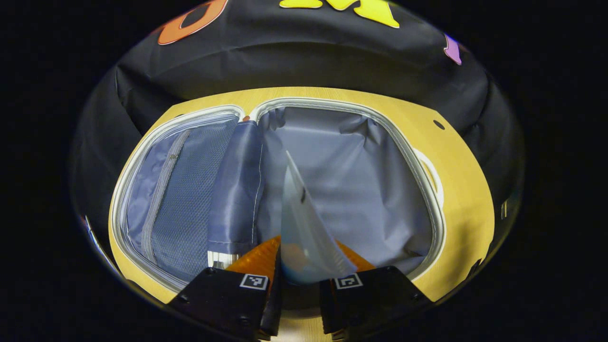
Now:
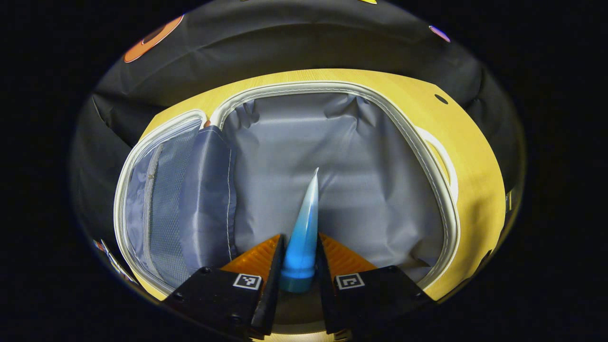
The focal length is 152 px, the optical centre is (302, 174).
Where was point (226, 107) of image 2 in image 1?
[262, 108]
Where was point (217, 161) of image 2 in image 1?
[253, 151]
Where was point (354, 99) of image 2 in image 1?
[366, 120]
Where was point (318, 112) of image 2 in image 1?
[334, 127]
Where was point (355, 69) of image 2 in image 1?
[365, 92]
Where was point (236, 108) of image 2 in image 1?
[269, 111]
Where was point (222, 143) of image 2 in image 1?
[257, 137]
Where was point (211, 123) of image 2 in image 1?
[250, 118]
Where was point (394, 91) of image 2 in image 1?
[398, 115]
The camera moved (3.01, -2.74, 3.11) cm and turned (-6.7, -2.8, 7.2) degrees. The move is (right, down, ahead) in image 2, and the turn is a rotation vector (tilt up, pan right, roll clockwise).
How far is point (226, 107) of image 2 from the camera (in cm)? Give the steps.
Match in image 1: (262, 108)
Lens distortion: too large to triangulate
Depth by eye: about 15.3 cm
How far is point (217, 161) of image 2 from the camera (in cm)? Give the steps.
Match in image 1: (253, 151)
Lens distortion: too large to triangulate
Depth by eye: about 12.9 cm
